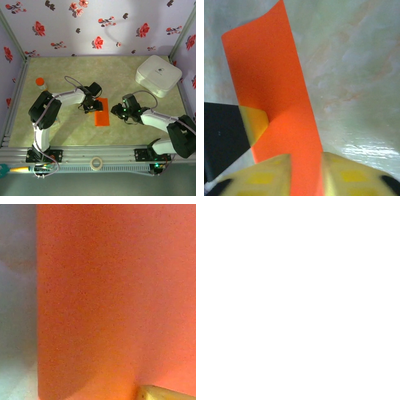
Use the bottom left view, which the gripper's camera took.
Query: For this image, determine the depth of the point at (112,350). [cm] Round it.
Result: Roughly 9 cm from the viewpoint.
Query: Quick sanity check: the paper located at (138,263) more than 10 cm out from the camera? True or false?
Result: False.
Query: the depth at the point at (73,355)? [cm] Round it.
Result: Estimated at 9 cm.
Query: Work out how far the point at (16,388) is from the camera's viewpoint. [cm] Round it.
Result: The camera is 9 cm from the point at (16,388).
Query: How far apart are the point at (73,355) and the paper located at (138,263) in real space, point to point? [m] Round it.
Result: Just about 0.04 m.
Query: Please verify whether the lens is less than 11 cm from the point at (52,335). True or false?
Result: True.
